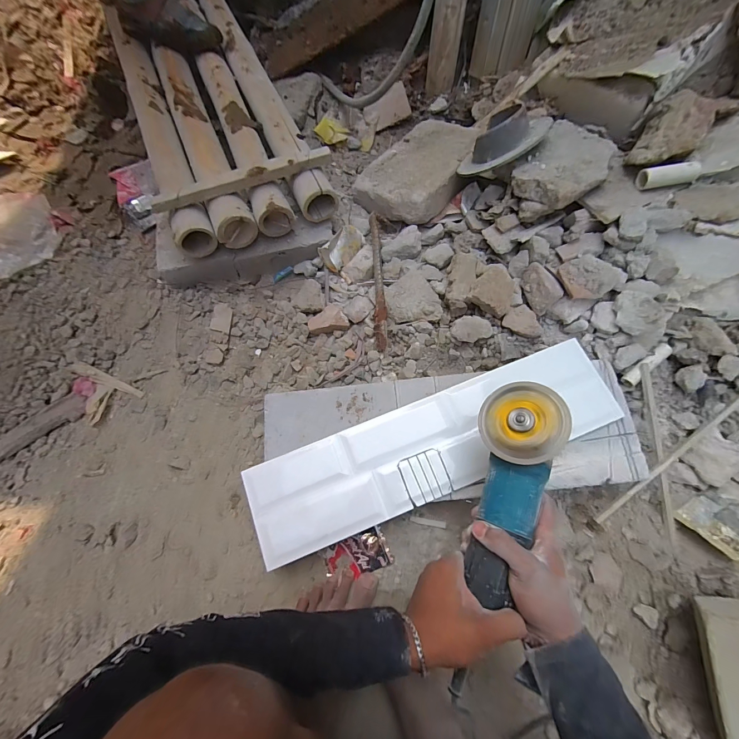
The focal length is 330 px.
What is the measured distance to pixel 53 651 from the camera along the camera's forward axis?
0.436 metres

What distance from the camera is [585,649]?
300 millimetres

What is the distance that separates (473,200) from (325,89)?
0.598 m

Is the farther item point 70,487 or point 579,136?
point 579,136

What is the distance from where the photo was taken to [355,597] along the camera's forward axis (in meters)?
0.507

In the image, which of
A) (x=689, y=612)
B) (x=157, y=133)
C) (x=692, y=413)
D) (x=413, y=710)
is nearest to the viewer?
(x=413, y=710)

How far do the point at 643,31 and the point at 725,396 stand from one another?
676mm

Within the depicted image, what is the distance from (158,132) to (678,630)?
4.268ft

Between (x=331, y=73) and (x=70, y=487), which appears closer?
(x=70, y=487)

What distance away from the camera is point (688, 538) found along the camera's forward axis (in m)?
0.504

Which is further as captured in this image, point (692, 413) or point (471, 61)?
point (471, 61)

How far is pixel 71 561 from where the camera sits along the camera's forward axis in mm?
485

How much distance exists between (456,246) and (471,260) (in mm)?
68

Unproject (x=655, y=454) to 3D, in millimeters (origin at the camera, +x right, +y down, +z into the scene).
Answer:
(469, 140, 534)

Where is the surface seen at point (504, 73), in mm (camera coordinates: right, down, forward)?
(341, -746, 821)

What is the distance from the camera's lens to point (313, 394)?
1.807 ft

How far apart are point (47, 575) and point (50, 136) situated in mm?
1257

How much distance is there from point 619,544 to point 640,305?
15.51 inches

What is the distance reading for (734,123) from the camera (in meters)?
0.552

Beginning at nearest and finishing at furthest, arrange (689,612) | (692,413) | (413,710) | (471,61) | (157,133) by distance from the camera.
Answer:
1. (413,710)
2. (689,612)
3. (692,413)
4. (157,133)
5. (471,61)

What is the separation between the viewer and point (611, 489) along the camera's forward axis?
0.563 m

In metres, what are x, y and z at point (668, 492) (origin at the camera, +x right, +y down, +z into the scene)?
(0.491, 0.202, 0.535)

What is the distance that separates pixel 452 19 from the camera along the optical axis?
774mm
